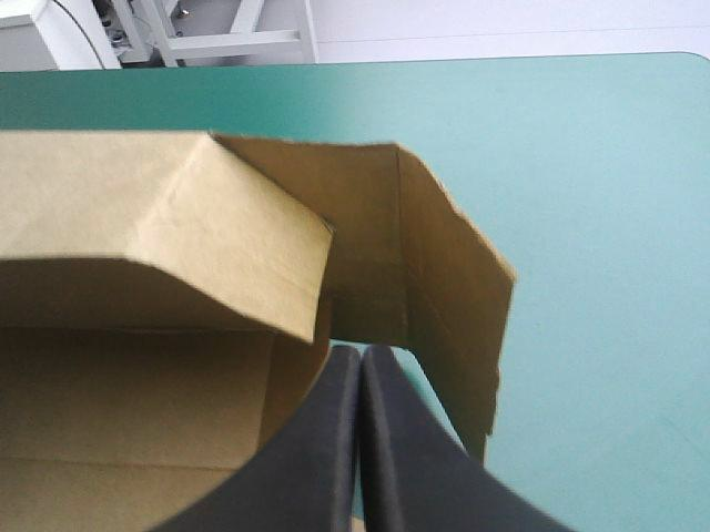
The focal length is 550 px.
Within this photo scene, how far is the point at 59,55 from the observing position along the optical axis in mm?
1498

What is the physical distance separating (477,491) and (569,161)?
1.676ft

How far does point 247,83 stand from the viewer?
66.9 centimetres

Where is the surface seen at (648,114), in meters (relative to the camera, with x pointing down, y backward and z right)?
(-0.129, -0.568, 0.302)

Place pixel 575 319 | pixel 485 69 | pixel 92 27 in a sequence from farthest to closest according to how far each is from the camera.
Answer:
pixel 92 27, pixel 485 69, pixel 575 319

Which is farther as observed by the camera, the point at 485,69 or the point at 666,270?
the point at 485,69

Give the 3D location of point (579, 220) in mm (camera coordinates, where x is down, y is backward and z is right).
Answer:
(-18, -479, 196)

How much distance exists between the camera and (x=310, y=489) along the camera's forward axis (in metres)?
0.07

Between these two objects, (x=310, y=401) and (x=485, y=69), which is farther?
(x=485, y=69)

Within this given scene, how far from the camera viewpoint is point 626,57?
64.2cm

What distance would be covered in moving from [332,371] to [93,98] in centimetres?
68.1

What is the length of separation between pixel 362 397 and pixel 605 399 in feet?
1.07

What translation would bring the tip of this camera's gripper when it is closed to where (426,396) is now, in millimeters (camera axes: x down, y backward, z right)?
(77, -262, 50)

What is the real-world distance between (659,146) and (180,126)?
0.50 m

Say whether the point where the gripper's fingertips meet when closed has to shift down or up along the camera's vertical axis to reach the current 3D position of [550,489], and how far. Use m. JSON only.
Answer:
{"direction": "down", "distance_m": 0.120}

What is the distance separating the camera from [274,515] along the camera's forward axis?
61 mm

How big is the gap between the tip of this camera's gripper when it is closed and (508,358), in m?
0.30

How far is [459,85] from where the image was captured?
0.63m

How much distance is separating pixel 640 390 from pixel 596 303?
0.238ft

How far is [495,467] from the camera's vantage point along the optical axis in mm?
348

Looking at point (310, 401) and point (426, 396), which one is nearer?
point (310, 401)

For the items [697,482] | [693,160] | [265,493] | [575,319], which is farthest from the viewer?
[693,160]

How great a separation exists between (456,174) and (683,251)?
200mm

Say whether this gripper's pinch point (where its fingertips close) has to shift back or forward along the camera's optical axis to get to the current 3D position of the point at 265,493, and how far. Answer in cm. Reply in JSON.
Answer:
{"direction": "back", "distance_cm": 5.6}

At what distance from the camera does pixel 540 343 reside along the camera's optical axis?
1.321 ft

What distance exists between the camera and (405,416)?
8.8 cm

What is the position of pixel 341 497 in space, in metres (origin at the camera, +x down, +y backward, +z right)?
(0.031, -0.067, -0.002)
